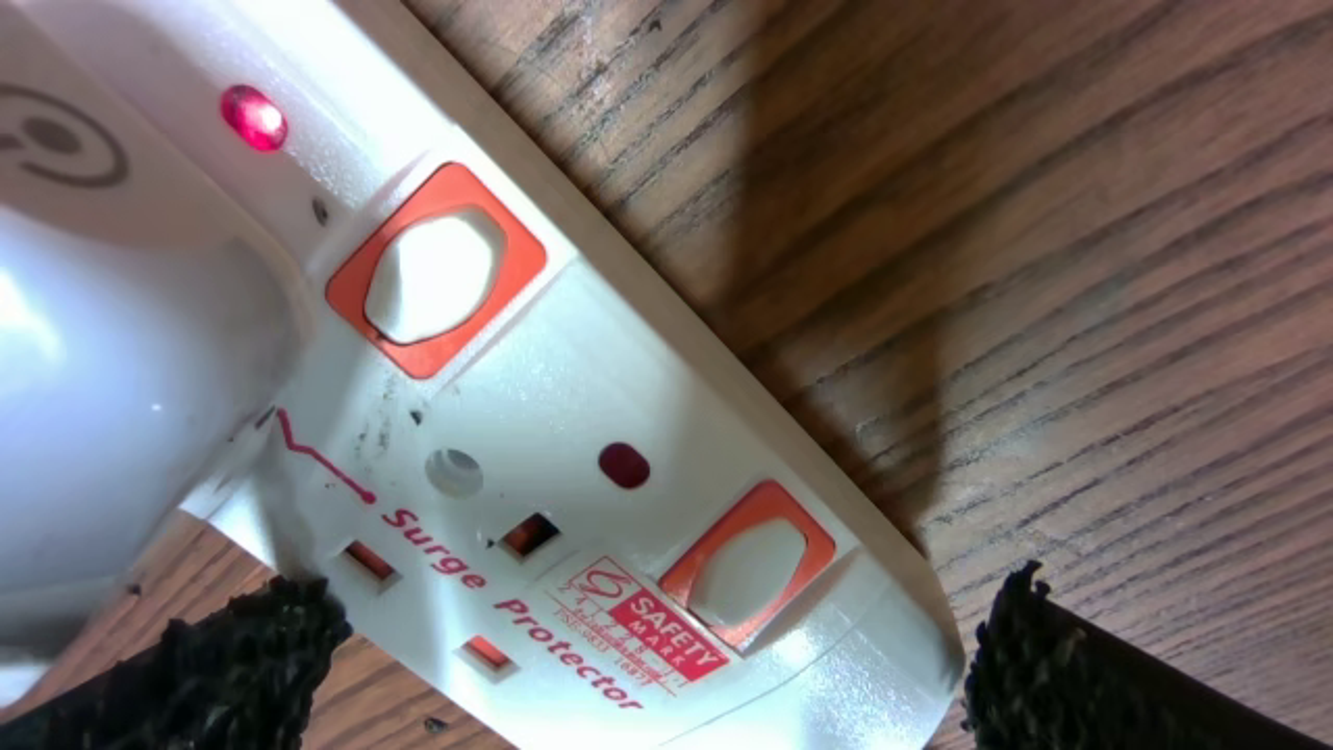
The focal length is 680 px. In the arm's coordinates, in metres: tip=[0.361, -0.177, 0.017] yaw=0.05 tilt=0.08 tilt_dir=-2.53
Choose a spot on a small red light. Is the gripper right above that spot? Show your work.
Small red light: at (253, 113)
Spot straight below the gripper: (659, 621)
Gap right in the picture: about -0.042 m
Gap up in the picture: about 0.067 m
Picture right, in the arm's axes = (cos(yaw), sin(yaw)) = (cos(0.05), sin(0.05)) = (0.999, 0.050)
Picture up, in the arm's axes = (-sin(yaw), cos(yaw)) = (-0.050, 0.999)
Move = gap right * picture right + gap up * picture up = -0.042 * (0.999, 0.050) + 0.067 * (-0.050, 0.999) = (-0.045, 0.065) m
Target = tip + move = (0.361, -0.177) + (-0.045, 0.065) = (0.316, -0.112) m
Distance to move = sqrt((-0.045)^2 + 0.065^2) = 0.079 m
Lined up (within 0.02 m)? 0.079 >= 0.02, so no
